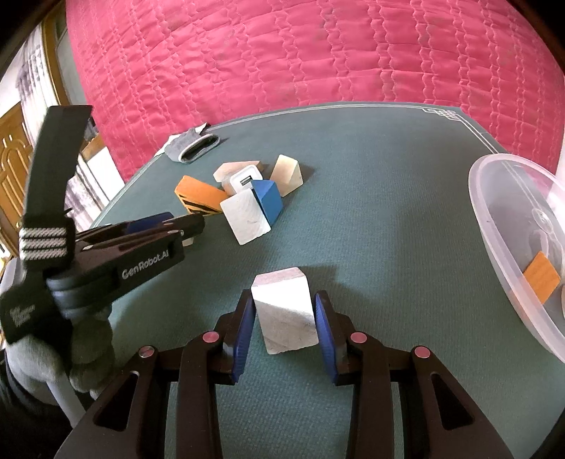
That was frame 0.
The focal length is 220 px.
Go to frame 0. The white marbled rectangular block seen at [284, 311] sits 11 centimeters from the camera.
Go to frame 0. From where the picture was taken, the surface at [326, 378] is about 10 centimeters away.
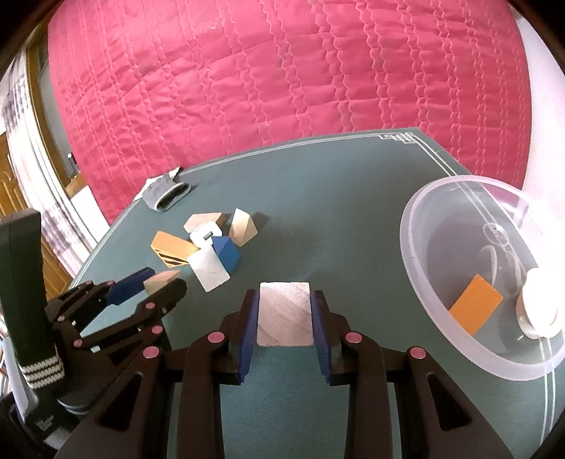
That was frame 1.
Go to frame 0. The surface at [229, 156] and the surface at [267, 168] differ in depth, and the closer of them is the surface at [267, 168].
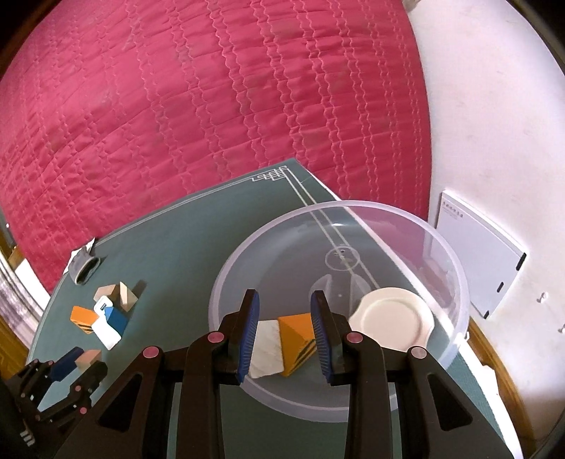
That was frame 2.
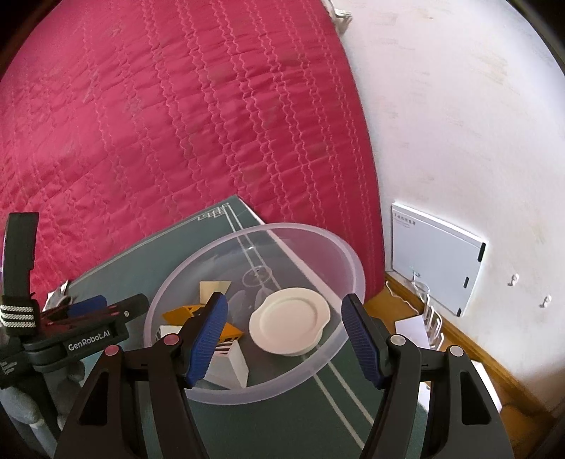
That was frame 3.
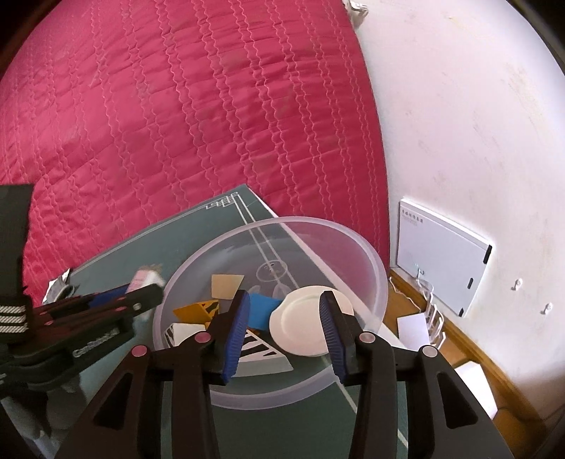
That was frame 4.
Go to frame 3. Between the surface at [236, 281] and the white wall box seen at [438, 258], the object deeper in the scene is the white wall box seen at [438, 258].
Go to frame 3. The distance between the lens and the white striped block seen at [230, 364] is 12 centimeters.
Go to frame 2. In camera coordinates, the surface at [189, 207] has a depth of 45 centimeters.
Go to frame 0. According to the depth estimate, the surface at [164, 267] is 11 centimeters from the camera.
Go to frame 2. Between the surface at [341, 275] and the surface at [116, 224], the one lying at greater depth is the surface at [116, 224].
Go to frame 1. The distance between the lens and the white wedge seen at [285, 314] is 11 centimeters.
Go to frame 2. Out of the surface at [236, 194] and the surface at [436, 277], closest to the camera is the surface at [436, 277].
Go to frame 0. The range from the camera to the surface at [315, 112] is 38 centimeters.
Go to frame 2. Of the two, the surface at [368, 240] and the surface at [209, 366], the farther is the surface at [368, 240].
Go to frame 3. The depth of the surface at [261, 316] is 18 centimeters.
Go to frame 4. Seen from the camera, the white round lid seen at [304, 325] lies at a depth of 16 centimeters.
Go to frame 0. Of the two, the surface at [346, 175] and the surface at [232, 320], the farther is the surface at [346, 175].
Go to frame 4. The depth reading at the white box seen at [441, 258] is 61 centimeters.
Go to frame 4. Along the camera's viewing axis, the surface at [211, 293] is 23 centimeters out.
